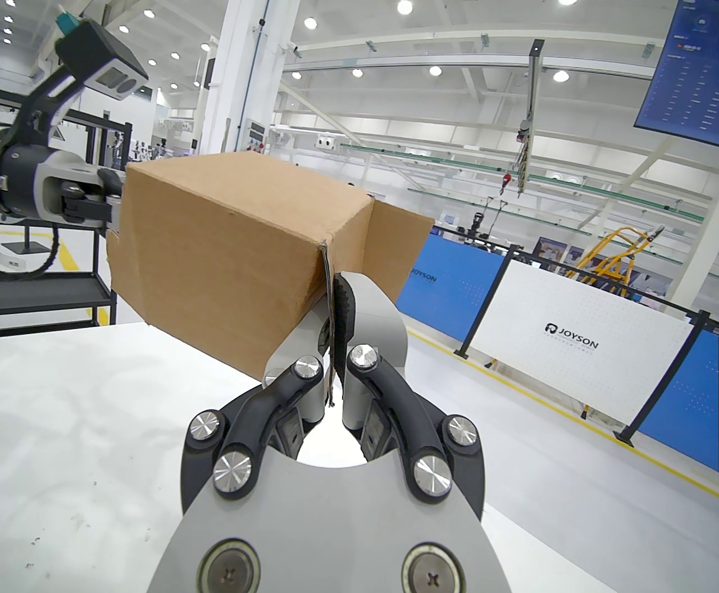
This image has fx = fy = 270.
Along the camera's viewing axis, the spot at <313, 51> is 4630 mm out.
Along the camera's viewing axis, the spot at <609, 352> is 2024 mm out.
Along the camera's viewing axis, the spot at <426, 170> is 5387 mm out.
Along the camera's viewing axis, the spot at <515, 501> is 1181 mm out.
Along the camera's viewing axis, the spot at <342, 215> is 120 mm out.
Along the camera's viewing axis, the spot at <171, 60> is 5023 mm out.
